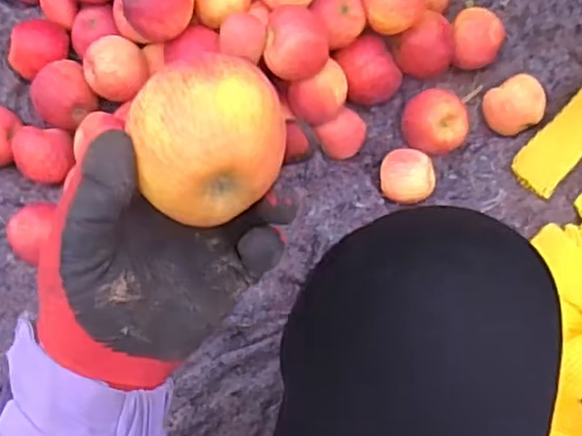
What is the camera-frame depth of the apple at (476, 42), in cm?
88.9
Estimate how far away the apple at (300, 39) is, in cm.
79.0
